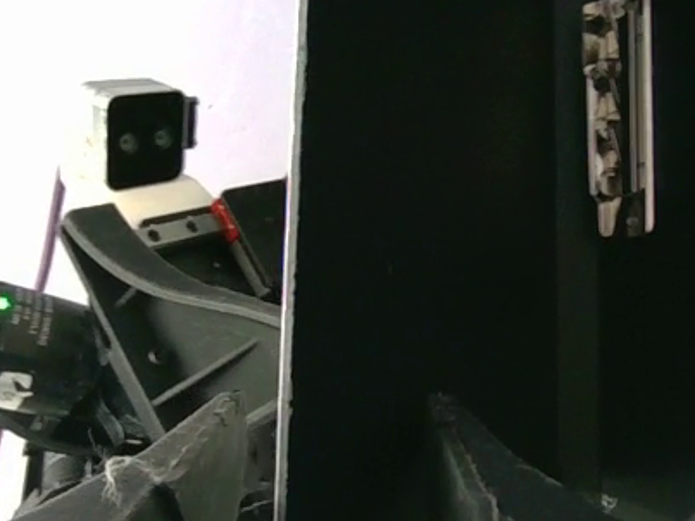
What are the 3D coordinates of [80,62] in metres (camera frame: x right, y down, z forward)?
(-0.236, -0.173, 0.681)

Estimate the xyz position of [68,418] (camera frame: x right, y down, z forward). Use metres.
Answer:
(-0.137, 0.078, 0.365)

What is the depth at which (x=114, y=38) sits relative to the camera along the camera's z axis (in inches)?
26.86

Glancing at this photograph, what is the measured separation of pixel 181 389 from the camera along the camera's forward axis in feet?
0.86

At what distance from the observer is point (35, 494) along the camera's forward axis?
15.72 inches

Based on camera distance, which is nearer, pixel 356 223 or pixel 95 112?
pixel 356 223

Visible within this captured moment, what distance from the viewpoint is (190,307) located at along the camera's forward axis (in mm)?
263

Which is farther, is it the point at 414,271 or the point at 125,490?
the point at 414,271

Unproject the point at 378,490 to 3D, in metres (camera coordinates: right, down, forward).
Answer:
(0.006, 0.042, 0.133)

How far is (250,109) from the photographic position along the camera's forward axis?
0.73 m

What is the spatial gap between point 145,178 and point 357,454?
23.6cm

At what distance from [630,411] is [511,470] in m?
0.19

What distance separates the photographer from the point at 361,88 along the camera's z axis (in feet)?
0.44

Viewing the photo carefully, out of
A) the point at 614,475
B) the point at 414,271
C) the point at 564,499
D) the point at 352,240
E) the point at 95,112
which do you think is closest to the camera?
the point at 564,499

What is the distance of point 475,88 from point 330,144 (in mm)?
74

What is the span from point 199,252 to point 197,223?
1.3 centimetres

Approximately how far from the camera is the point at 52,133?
69.2 centimetres

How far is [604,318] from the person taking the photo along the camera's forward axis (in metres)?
0.28

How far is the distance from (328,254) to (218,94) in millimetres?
622

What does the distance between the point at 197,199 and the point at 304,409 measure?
0.795 feet

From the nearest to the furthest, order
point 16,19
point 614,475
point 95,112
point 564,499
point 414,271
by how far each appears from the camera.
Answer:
point 564,499 → point 414,271 → point 614,475 → point 95,112 → point 16,19

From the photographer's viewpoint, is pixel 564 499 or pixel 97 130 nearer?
pixel 564 499

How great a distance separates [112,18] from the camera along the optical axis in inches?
26.64
